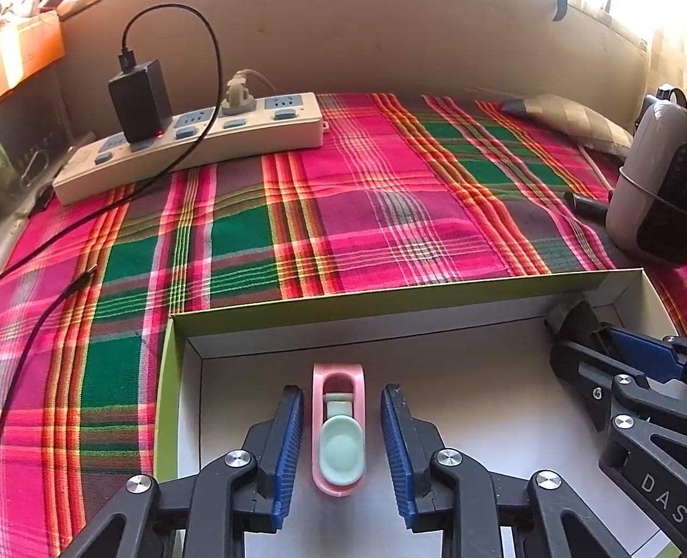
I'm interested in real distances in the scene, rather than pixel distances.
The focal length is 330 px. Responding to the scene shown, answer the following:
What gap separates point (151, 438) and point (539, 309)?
0.19 metres

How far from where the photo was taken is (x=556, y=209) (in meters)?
0.22

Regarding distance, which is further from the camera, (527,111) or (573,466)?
(527,111)

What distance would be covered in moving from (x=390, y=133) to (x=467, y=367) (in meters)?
0.22

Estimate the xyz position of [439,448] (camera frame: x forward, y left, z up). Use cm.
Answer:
(7.9, -2.7, -4.6)

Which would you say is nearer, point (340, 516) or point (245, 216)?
point (340, 516)

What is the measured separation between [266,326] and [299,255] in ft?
0.20

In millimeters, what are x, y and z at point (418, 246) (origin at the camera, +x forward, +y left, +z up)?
(183, -42, 19)

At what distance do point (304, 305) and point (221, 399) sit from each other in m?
0.05

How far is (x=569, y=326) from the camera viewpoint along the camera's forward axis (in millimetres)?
128

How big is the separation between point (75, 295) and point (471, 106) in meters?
0.44

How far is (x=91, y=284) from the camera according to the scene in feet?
0.53

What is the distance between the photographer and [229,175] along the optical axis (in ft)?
0.75

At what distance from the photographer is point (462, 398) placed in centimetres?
12.5

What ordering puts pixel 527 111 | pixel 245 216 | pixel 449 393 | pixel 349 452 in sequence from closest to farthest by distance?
pixel 349 452 → pixel 449 393 → pixel 245 216 → pixel 527 111

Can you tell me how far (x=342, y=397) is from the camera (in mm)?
106

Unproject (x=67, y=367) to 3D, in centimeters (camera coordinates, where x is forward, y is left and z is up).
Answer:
(12.6, 14.6, -4.2)

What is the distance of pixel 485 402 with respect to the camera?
12.3 centimetres

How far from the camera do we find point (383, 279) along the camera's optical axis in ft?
0.54

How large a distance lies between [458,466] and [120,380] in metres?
0.14

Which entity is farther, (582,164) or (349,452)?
(582,164)

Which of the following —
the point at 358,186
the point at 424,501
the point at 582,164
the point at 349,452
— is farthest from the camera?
the point at 582,164

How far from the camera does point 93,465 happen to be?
9.8cm
